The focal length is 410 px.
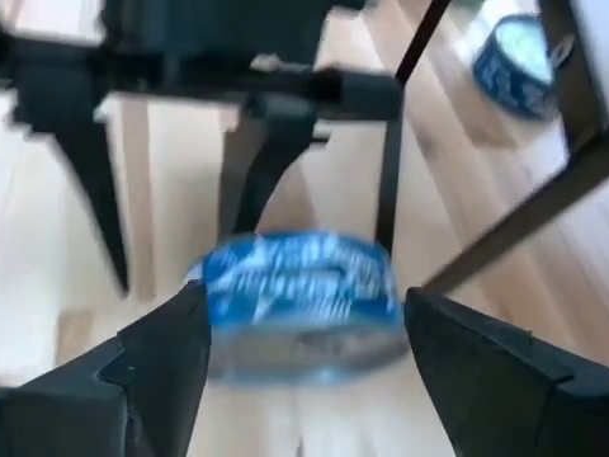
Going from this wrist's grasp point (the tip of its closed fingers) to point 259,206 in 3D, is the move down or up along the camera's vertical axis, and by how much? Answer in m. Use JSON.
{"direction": "up", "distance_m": 0.029}

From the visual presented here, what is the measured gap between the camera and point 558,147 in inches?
12.81

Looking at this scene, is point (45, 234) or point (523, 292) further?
point (523, 292)

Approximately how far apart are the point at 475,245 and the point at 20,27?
309 mm

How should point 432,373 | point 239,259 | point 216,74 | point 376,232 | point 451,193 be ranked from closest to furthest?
point 432,373 → point 239,259 → point 216,74 → point 376,232 → point 451,193

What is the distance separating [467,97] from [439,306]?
0.284 m

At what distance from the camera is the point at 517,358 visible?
0.069 m

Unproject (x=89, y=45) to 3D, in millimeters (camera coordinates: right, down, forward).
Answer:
(-73, -62, 134)

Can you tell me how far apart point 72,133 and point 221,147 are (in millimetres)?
124

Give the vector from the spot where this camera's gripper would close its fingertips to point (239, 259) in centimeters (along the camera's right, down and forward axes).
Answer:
(-2.3, -1.0, 1.9)

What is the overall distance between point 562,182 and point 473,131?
233 mm

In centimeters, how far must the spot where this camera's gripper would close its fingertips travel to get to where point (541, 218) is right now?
6.0

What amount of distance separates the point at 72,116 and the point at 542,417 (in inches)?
5.67

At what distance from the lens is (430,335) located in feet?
0.309

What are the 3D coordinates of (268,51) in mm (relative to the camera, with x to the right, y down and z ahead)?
(-10, -48, 112)

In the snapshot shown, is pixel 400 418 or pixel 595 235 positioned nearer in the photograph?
pixel 400 418

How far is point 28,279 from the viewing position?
0.606 ft

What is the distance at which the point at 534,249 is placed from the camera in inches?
10.55

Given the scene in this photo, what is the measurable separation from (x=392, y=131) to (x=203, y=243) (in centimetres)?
15.5

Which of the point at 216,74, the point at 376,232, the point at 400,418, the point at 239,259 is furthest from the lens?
the point at 376,232

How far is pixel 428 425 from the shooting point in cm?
19.6

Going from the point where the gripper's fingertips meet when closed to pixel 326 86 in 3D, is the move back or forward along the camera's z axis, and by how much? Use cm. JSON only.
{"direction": "forward", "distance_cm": 6.0}

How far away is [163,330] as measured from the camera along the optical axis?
7.5 cm

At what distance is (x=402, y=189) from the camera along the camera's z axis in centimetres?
26.8

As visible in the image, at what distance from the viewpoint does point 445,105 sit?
32.0 cm

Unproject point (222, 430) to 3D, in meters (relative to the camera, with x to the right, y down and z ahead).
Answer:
(-0.035, 0.087, 0.173)

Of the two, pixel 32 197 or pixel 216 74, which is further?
pixel 32 197
